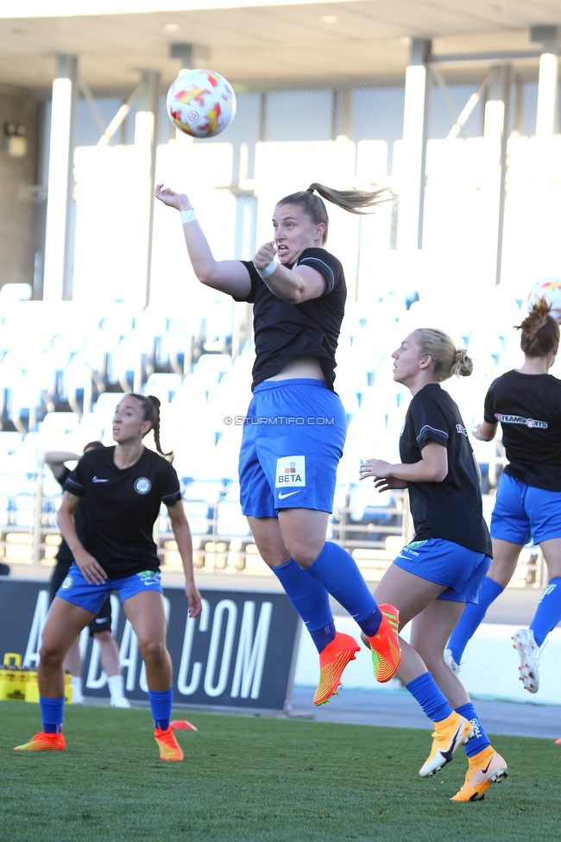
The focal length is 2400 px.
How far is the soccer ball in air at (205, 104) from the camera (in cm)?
867.2
